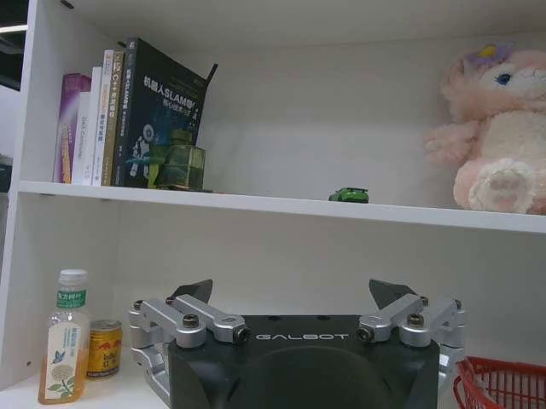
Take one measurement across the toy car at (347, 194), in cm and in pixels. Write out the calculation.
Real size ≈ 5.0 cm
Edges: (333, 194), (368, 196)
Size in pixels = sqrt((368 - 333)^2 + (196 - 194)^2) = 35 px
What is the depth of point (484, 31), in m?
0.57
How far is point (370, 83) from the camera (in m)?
0.63
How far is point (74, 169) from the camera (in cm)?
59.0
